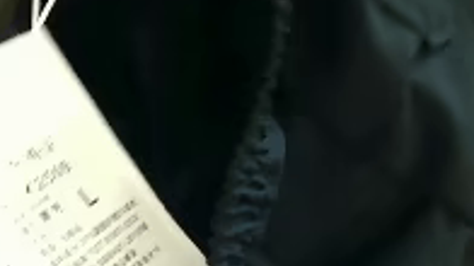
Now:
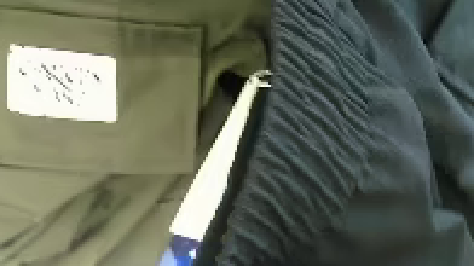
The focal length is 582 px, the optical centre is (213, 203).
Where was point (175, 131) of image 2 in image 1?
out of view
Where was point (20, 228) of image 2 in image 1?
out of view
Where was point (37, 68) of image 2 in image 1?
out of view
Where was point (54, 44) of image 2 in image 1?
out of view
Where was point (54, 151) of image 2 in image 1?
out of view
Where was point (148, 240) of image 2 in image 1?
out of view
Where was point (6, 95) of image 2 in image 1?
out of view
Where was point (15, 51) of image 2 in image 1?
out of view
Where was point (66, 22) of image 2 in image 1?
out of view
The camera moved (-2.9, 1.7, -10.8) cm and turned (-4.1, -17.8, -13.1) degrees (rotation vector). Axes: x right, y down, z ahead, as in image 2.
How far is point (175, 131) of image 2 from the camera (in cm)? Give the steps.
Same point in image 1: out of view, so can't triangulate
Depth by eye: about 30.1 cm
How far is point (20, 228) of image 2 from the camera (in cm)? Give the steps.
Same point in image 1: out of view, so can't triangulate
Depth by eye: about 31.1 cm
